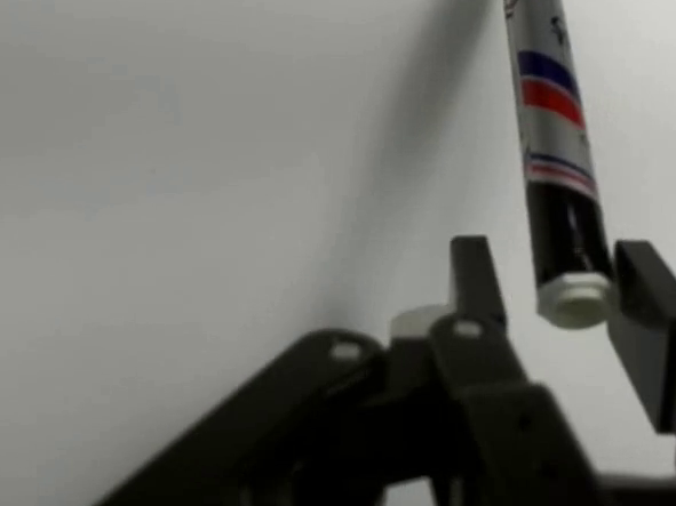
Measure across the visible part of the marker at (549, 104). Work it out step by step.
Physical size ≈ 1.4 cm
Endpoints: (517, 109), (581, 101)
Size in pixels = √((581 - 517)² + (109 - 101)²) = 64 px
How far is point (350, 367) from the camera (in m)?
0.116
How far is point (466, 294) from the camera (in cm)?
14.3
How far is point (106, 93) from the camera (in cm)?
22.2
